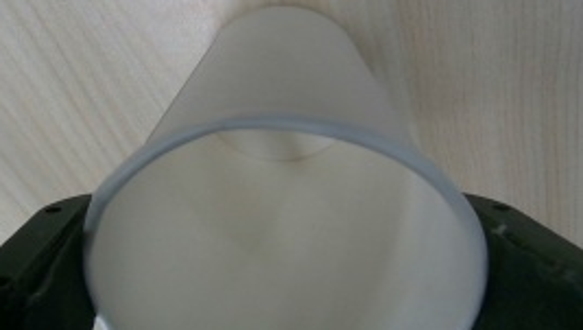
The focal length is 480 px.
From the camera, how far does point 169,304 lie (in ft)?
0.31

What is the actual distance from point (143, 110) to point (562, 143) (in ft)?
0.48

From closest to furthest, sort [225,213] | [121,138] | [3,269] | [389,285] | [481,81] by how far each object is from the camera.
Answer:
1. [3,269]
2. [389,285]
3. [225,213]
4. [481,81]
5. [121,138]

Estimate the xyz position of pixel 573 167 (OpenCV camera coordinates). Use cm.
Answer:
(9.7, 0.1, 17.6)

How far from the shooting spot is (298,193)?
5.99 inches

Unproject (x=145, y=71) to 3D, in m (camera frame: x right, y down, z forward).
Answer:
(-0.052, -0.033, 0.163)

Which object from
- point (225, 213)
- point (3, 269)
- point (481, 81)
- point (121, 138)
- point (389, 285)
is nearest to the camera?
point (3, 269)

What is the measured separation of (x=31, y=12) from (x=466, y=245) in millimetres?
151

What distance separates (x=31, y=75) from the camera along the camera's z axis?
16.6cm

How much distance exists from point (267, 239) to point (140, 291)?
4.8 centimetres

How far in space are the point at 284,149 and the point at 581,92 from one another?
0.09 metres

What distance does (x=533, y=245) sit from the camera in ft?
0.24

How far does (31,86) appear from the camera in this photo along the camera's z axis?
6.65 inches

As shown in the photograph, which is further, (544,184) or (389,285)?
(544,184)

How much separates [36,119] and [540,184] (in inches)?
7.53

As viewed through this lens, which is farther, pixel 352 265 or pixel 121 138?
pixel 121 138

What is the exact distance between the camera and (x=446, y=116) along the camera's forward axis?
16.8 centimetres

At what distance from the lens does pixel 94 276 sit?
0.08 m

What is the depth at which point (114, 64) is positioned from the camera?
0.532 feet

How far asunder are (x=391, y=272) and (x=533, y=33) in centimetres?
9.3

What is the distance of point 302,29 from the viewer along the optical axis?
4.27 inches

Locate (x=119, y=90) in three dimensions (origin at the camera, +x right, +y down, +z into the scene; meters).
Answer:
(-0.063, -0.027, 0.168)
